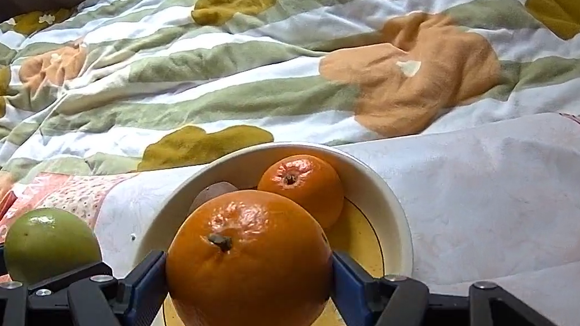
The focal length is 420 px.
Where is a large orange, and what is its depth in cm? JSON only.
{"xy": [247, 269], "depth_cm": 11.5}
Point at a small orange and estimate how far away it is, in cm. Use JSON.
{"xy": [302, 188], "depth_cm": 26.5}
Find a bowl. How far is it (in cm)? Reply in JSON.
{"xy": [397, 229], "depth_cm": 23.8}
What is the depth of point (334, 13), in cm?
71.4
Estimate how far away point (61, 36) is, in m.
1.190
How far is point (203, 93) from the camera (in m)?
0.764
